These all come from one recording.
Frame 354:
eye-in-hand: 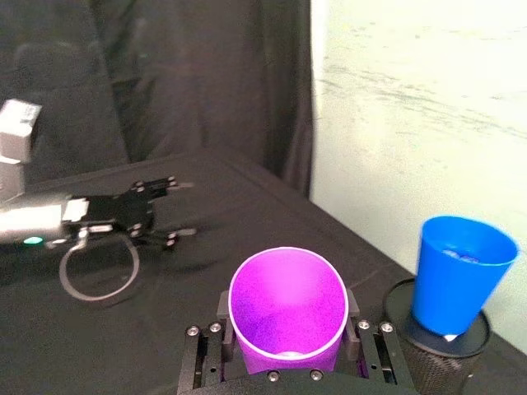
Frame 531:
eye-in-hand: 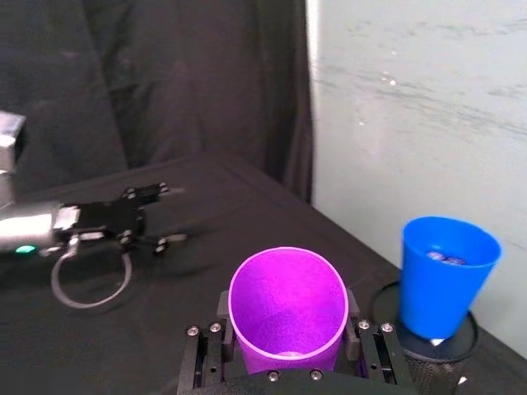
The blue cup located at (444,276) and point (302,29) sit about 816mm from each other.
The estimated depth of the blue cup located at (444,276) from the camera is 212mm.
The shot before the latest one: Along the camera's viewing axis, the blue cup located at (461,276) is 220mm out.
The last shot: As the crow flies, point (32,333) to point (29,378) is 65mm.
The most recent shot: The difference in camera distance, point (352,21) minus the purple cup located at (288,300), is 581mm.
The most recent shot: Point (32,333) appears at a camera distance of 390mm.
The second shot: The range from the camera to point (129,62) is 716mm.
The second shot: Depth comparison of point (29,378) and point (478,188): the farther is point (478,188).
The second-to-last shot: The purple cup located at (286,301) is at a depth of 172mm.
